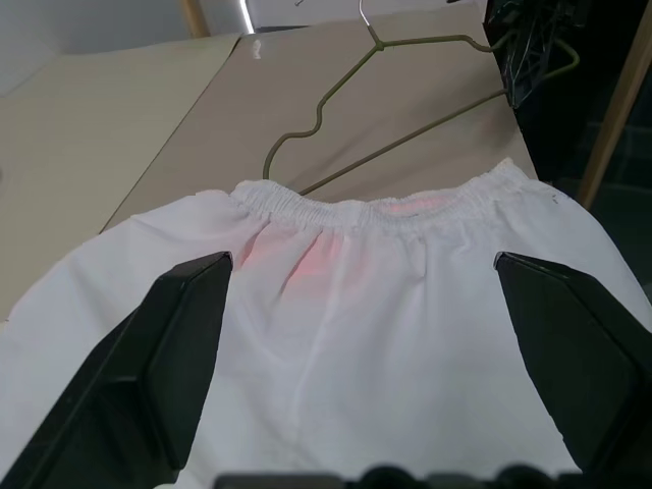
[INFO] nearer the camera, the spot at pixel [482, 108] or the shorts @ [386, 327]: The shorts @ [386, 327]
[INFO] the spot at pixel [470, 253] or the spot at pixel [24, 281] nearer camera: The spot at pixel [470, 253]
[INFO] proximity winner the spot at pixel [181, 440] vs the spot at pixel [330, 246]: The spot at pixel [181, 440]
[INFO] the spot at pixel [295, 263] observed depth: 27.9 centimeters
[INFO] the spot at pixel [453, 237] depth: 27.5 centimeters
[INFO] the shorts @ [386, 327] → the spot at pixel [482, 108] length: 28.5 centimeters
